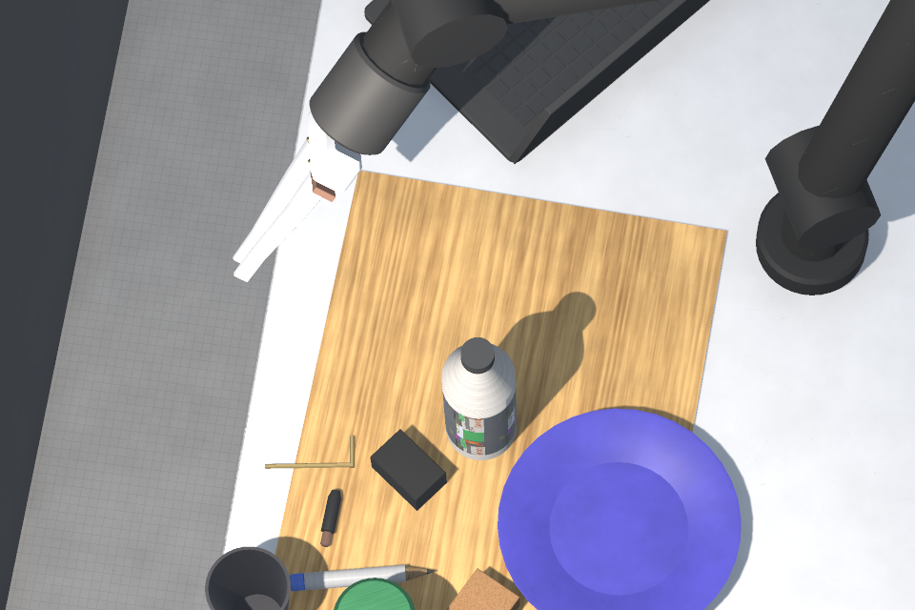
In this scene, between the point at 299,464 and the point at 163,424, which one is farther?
the point at 163,424

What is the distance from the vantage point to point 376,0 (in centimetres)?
319.6

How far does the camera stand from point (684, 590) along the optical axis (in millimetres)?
2968

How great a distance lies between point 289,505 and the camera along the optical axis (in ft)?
9.904

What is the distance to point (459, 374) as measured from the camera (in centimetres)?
288.4

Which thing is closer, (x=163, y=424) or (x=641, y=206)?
(x=641, y=206)

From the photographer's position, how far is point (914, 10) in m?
2.636

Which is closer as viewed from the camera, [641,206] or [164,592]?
[641,206]

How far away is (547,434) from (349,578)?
22.9 cm

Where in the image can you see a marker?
(353, 577)

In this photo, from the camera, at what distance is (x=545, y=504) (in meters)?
3.006

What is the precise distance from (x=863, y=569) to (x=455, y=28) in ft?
2.462

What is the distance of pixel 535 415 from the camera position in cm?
304.5

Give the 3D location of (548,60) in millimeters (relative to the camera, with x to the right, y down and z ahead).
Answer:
(89, -239, 3168)

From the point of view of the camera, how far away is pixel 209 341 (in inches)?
151.97

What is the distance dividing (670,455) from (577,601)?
16.7 cm

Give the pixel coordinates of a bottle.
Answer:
[479, 399]

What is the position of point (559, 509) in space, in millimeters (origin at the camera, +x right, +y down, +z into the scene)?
(94, 190, 3007)

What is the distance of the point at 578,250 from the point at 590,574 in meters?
0.325
